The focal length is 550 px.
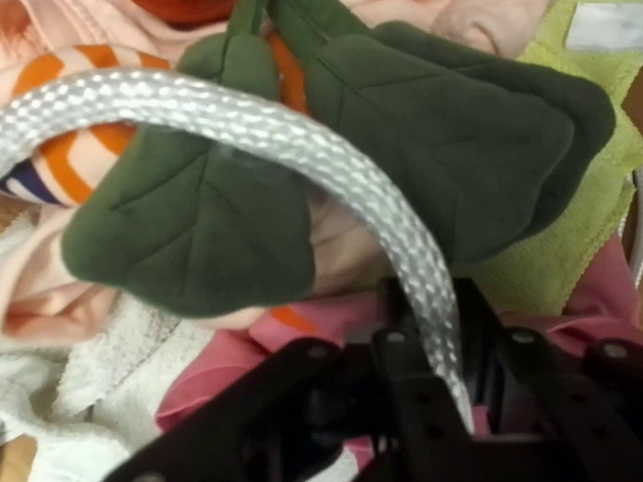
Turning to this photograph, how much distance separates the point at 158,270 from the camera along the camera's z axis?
0.14m

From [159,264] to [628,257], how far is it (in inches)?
8.04

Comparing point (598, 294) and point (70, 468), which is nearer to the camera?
point (598, 294)

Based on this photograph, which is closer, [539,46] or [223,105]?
[223,105]

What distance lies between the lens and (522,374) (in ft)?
0.35

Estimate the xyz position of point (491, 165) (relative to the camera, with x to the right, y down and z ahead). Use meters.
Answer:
(0.044, -0.019, 0.140)

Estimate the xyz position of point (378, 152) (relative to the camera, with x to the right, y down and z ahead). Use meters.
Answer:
(0.015, -0.023, 0.144)

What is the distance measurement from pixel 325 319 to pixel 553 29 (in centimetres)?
13.9

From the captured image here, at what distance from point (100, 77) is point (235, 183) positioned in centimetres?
4.4

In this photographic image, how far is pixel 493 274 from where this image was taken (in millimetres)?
188

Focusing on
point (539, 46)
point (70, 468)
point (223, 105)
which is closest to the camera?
point (223, 105)

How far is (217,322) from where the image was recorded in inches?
7.60

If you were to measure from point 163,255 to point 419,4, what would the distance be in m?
0.12

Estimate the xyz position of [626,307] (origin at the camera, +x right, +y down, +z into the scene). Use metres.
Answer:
(0.117, 0.026, 0.209)

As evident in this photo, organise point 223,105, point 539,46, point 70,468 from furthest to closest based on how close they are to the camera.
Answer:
point 70,468 > point 539,46 > point 223,105

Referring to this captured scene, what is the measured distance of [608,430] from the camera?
0.09 metres

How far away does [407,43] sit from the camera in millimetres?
149

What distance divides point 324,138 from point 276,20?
58 millimetres

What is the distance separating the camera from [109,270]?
0.471 feet

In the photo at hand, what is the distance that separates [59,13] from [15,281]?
92 mm

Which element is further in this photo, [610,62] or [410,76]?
[610,62]

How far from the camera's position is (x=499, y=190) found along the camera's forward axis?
141 mm

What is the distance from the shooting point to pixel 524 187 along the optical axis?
140 millimetres
